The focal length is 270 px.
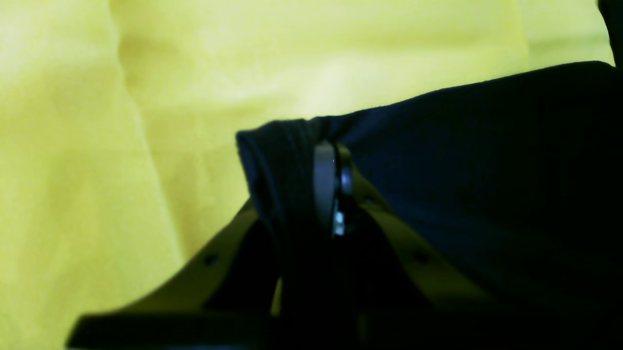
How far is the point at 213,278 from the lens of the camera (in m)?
0.061

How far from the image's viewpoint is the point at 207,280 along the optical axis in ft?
0.199

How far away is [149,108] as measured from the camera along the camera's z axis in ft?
0.378

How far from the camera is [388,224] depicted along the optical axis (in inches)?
3.16

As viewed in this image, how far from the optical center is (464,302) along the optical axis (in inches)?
2.15

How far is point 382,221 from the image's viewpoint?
8.2 cm

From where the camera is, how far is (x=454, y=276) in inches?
2.45

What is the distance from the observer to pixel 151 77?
0.374 ft

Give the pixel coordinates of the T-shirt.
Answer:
[486, 194]
